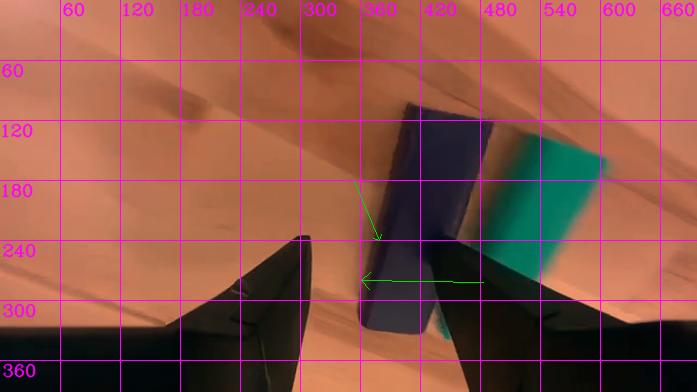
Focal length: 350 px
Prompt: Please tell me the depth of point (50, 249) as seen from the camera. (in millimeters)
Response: The camera is 122 millimetres from point (50, 249).

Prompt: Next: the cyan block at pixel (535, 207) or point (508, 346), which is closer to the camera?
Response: Point (508, 346) is closer to the camera.

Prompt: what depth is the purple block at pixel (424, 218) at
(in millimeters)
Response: Close to 111 millimetres.

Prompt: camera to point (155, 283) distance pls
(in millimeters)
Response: Its depth is about 129 millimetres.

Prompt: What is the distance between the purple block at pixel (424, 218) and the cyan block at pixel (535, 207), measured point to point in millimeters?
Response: approx 34 millimetres

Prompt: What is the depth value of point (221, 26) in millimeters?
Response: Approximately 101 millimetres.

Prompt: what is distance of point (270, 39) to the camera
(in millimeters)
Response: Depth: 102 millimetres.

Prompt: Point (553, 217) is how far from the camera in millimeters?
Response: That's 110 millimetres.

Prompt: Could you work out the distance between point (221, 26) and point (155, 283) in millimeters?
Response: It comes to 92 millimetres.

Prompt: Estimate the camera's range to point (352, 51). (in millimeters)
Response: Its depth is about 105 millimetres.

